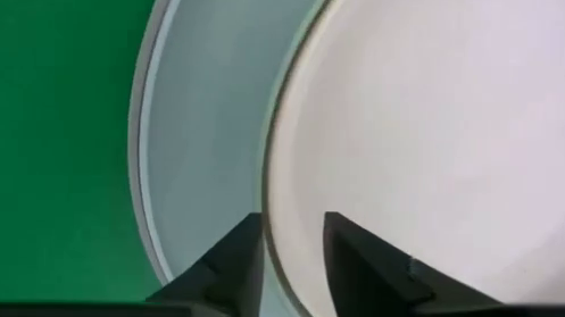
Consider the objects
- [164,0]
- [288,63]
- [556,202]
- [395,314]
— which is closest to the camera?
[395,314]

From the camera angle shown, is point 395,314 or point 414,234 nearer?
point 395,314

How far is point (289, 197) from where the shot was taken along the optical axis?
14.9 cm

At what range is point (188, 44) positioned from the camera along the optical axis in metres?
0.120

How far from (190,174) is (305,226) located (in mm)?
53

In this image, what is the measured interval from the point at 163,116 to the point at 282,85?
4.4 centimetres

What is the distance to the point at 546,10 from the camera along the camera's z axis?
0.162 metres

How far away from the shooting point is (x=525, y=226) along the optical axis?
198 mm

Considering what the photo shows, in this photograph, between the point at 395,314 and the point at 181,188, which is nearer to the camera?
the point at 395,314

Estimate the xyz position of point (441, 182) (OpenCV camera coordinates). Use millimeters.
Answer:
(72, 11, 173)

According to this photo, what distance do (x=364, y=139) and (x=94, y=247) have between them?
0.376 feet

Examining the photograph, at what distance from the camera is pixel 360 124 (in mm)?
151

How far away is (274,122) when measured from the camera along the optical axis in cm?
13.9

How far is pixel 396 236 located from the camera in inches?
6.74

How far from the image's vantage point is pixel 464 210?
0.599 ft

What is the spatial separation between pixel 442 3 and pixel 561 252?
0.154 meters

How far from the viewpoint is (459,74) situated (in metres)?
0.159

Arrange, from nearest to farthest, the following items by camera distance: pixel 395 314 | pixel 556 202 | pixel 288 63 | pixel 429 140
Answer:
pixel 395 314 < pixel 288 63 < pixel 429 140 < pixel 556 202

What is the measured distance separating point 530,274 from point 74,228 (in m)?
0.228

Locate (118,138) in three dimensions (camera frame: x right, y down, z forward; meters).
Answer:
(-0.057, -0.007, 0.125)

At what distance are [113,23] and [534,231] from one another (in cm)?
22.1

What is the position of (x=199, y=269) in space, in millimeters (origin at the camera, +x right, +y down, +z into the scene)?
(-16, 21, 68)

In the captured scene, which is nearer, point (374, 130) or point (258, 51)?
point (258, 51)
